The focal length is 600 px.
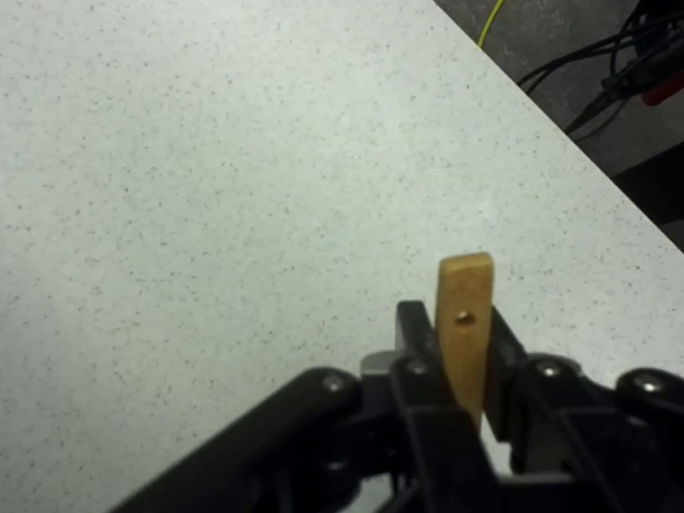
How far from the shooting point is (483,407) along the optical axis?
14.8cm

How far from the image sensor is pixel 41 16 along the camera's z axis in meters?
0.308

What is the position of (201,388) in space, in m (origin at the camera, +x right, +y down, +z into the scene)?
(-0.069, 0.065, 0.291)

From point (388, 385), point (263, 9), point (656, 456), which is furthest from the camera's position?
point (263, 9)

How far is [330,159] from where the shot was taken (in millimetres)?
307

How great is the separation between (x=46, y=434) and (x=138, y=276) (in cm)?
8.7

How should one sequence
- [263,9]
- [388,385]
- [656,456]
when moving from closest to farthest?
[656,456] → [388,385] → [263,9]

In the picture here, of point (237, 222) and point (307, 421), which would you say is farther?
point (237, 222)

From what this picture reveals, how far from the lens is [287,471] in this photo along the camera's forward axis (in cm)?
10.0

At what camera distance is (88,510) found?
0.927 ft

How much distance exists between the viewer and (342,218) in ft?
0.998

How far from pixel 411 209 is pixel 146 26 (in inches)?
6.57

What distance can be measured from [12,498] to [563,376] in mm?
272

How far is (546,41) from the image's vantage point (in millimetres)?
1289

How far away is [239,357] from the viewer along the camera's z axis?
29.4 centimetres

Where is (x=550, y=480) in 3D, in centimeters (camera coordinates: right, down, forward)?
(3.4, 3.6, 9.6)

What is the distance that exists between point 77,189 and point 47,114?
0.042 meters

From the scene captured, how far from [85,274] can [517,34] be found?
1.211m

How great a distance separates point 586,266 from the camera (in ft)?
1.008

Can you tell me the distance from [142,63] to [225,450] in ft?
0.853

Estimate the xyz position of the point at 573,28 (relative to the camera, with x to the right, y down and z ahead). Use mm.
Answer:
(497, -489, 1298)

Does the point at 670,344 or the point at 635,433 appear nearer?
the point at 635,433

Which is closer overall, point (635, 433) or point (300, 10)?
point (635, 433)
